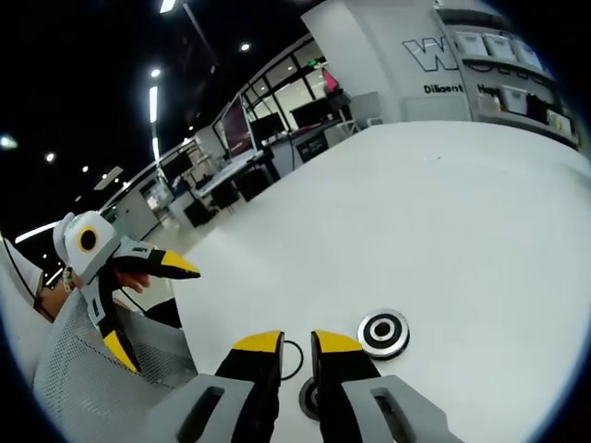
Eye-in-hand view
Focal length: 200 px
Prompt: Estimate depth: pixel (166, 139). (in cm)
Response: The depth is 365 centimetres.

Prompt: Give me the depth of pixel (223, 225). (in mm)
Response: 519 millimetres, roughly.

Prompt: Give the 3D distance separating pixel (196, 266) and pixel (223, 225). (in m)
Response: Close to 0.16 metres.

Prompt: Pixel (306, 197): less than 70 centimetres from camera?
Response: Yes.

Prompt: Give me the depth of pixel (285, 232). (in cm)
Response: Close to 35 centimetres.

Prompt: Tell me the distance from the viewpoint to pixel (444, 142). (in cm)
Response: Approximately 40 centimetres.

